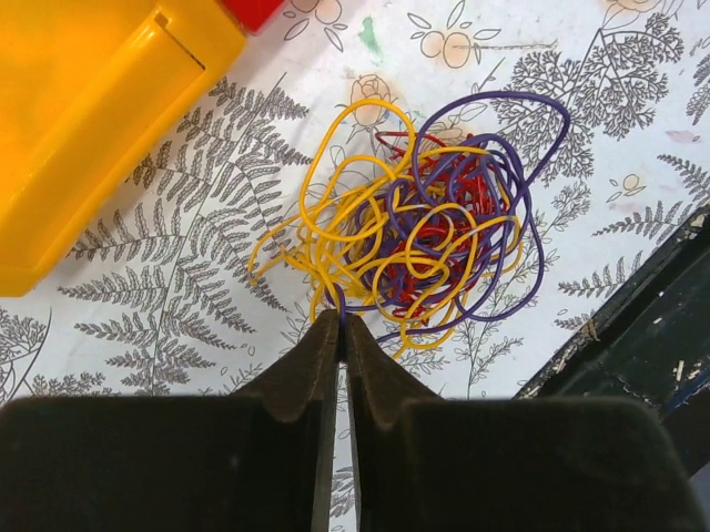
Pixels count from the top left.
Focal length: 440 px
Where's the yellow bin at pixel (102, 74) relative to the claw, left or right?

Going by the photo, left.

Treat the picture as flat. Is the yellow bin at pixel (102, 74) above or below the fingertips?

The yellow bin at pixel (102, 74) appears above the fingertips in the picture.

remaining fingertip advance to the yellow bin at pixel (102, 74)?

The yellow bin at pixel (102, 74) is 36 millimetres ahead.

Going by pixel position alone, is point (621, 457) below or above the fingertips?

In the frame, point (621, 457) is below the fingertips.

